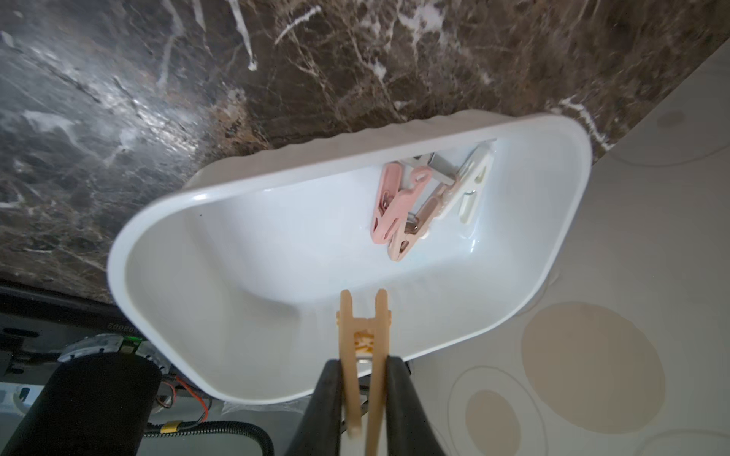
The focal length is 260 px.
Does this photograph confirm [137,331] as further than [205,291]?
Yes

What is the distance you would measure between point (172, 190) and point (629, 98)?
13.64 inches

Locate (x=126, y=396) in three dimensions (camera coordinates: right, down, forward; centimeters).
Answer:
(-16.5, 11.0, 17.6)

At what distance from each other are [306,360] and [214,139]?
0.158 metres

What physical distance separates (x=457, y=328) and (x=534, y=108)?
169 millimetres

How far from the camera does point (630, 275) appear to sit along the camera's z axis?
241mm

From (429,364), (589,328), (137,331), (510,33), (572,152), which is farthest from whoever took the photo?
(429,364)

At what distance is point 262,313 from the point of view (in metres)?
0.206

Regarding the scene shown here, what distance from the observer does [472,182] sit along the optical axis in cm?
18.9

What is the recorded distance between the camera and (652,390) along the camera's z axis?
207 millimetres

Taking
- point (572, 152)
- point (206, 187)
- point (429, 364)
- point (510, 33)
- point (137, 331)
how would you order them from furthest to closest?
point (429, 364) > point (137, 331) > point (510, 33) > point (572, 152) > point (206, 187)

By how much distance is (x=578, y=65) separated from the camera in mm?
180

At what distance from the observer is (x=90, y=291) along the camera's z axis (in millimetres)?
173

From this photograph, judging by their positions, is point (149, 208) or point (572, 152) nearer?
point (149, 208)

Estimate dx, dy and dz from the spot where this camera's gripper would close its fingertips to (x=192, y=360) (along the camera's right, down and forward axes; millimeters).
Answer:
(-97, 19, 48)

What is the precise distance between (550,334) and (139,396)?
36.9 centimetres

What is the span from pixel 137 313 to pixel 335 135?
13.1 centimetres

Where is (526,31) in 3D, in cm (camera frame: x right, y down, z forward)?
(10.1, -11.3, 15.8)

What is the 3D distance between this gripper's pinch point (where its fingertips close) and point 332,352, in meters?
0.120

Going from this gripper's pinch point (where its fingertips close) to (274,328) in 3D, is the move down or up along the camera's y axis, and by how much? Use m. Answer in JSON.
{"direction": "down", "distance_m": 0.026}

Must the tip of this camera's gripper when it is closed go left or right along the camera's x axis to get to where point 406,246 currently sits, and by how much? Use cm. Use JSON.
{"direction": "right", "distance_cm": 3.4}

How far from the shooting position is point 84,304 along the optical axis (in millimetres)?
176

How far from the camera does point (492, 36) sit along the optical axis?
0.154m

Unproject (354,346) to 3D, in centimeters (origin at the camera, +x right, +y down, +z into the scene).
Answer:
(-0.4, 4.2, 9.5)

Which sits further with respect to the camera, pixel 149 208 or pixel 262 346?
pixel 262 346

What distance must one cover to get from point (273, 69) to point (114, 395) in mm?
222

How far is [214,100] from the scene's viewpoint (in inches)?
5.28
